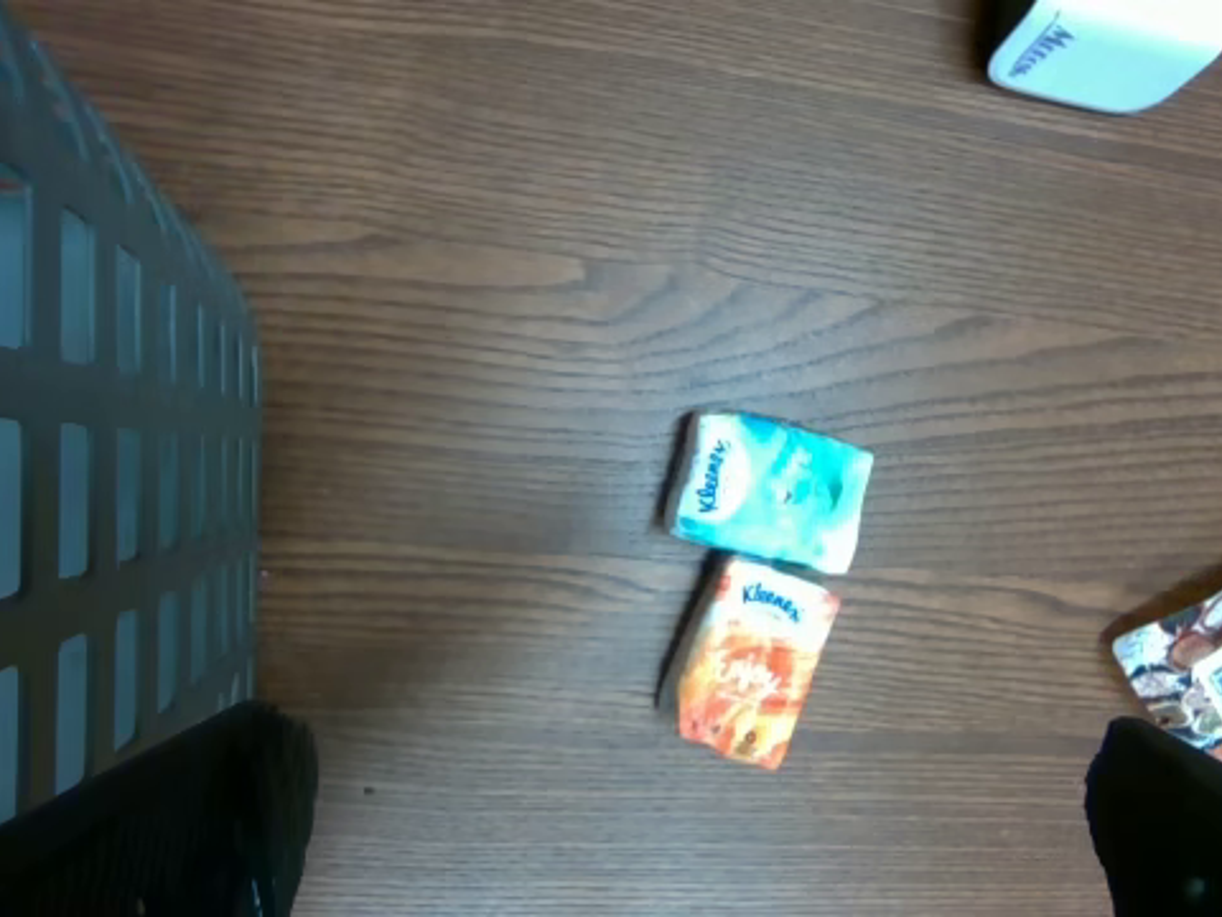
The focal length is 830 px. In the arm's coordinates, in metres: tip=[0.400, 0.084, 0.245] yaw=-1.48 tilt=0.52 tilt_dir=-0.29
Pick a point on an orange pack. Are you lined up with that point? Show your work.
Orange pack: pixel (749, 658)
Going straight down, the gripper lands at: (565, 553)
Gap right in the image ≈ 0.071 m
Gap up in the image ≈ -0.039 m
Image right, in the arm's axes = (cos(yaw), sin(yaw)) = (cos(-1.48), sin(-1.48)) = (0.091, -0.996)
Image up, in the arm's axes = (-sin(yaw), cos(yaw)) = (0.996, 0.091)
Move = gap right * image right + gap up * image up = 0.071 * (0.091, -0.996) + (-0.039) * (0.996, 0.091) = (-0.032, -0.074) m
New position = tip + move = (0.400, 0.084) + (-0.032, -0.074) = (0.368, 0.010) m
Length of the move = sqrt((-0.032)^2 + (-0.074)^2) = 0.081 m
Lined up (within 0.02 m)? 0.081 >= 0.02, so no
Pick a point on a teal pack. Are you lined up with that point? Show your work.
Teal pack: pixel (767, 497)
Going straight down, the gripper lands at: (565, 553)
Gap right in the image ≈ 0.077 m
Gap up in the image ≈ 0.025 m
Image right, in the arm's axes = (cos(yaw), sin(yaw)) = (cos(-1.48), sin(-1.48)) = (0.091, -0.996)
Image up, in the arm's axes = (-sin(yaw), cos(yaw)) = (0.996, 0.091)
Move = gap right * image right + gap up * image up = 0.077 * (0.091, -0.996) + 0.025 * (0.996, 0.091) = (0.032, -0.074) m
New position = tip + move = (0.400, 0.084) + (0.032, -0.074) = (0.432, 0.010) m
Length of the move = sqrt(0.032^2 + (-0.074)^2) = 0.081 m
Lined up (within 0.02 m)? 0.081 >= 0.02, so no
